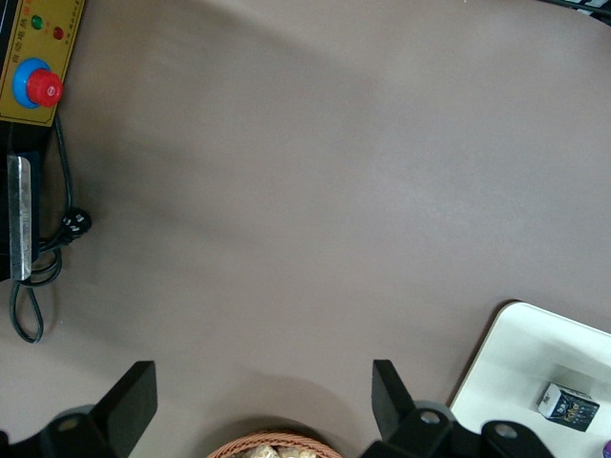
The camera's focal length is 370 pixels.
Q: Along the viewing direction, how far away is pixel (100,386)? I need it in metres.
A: Approx. 0.58 m.
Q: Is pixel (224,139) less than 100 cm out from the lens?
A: Yes.
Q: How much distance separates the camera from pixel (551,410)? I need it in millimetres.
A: Approx. 520 mm.
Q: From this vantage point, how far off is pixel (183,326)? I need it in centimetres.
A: Approx. 55 cm.
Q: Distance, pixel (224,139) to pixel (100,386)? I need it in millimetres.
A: Approx. 431 mm.
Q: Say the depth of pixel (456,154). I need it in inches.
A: Approx. 20 in.
